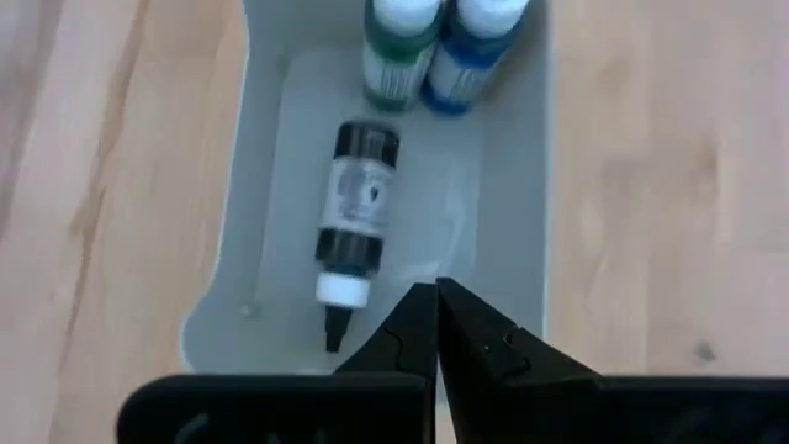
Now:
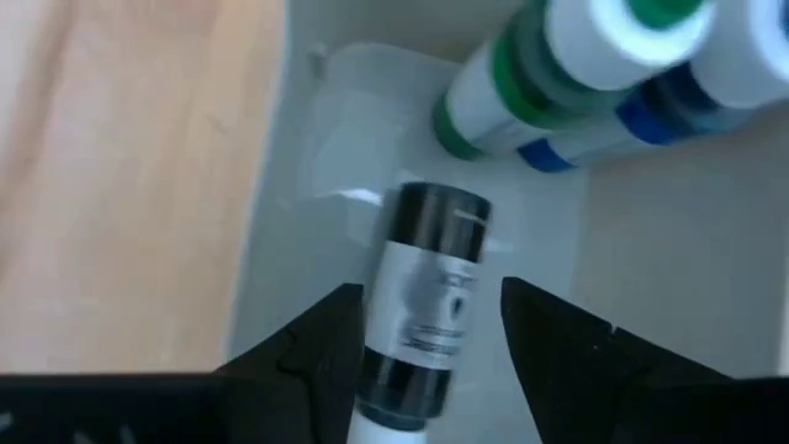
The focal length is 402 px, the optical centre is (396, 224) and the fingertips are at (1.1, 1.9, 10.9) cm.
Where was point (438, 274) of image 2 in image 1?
[359, 173]
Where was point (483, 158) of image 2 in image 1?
[401, 109]
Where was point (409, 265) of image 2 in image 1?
[342, 170]
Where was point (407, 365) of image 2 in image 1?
[345, 231]
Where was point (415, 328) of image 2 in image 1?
[346, 206]
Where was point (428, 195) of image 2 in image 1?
[354, 128]
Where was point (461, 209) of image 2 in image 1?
[373, 133]
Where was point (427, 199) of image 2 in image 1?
[353, 130]
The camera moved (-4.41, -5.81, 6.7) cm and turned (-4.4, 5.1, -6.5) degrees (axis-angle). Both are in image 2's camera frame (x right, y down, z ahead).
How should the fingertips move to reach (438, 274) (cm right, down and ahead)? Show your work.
Same point in image 1: (359, 173)
Lens distortion: small
Corrected for the turn = (359, 173) rotated by (4.4, -5.1, 6.5) degrees = (330, 134)
Shift in y = 134 − 274 = -140 px
Pixels from centre = 134 − 224 = -90 px
Depth = (focal length × move down − pixels from centre × move ahead) / shift = (402 × (-5.81) − (-90) × 6.7) / (-140) = (-2335.62 − (-603)) / (-140) = -1732.62 / (-140) = 12.4 cm
Right of the camera = (x − centre x) × depth / focal length = (438 − 396) × 12.4 / 402 = 1.3 cm
Down from the camera = (y − centre y) × depth / focal length = (274 − 224) × 12.4 / 402 = 1.5 cm
From the fingertips = (right, down, depth) − fingertips = (1.3, 1.5, 12.4) − (1.1, 1.9, 10.9) = (0.2, -0.4, 1.5) cm
If I closed now, would that point be between the fingertips? maybe
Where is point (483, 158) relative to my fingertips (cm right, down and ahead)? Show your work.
Same point in image 1: (401, 109)
Lens distortion: small
Corrected for the turn = (401, 109) rotated by (4.4, -5.1, 6.5) degrees = (380, 74)
Shift in x = 380 − 483 = -103 px
Pixels from centre = 380 − 396 = -16 px
Depth = (focal length × move right − pixels from centre × move ahead) / shift = (402 × (-4.41) − (-16) × 6.7) / (-103) = (-1772.82 − (-107.2)) / (-103) = -1665.62 / (-103) = 16.2 cm
Right of the camera = (x − centre x) × depth / focal length = (483 − 396) × 16.2 / 402 = 3.5 cm
Down from the camera = (y − centre y) × depth / focal length = (158 − 224) × 16.2 / 402 = -2.7 cm
From the fingertips = (right, down, depth) − fingertips = (3.5, -2.7, 16.2) − (1.1, 1.9, 10.9) = (2.4, -4.6, 5.3) cm
If I closed now, would that point be between the fingertips? no
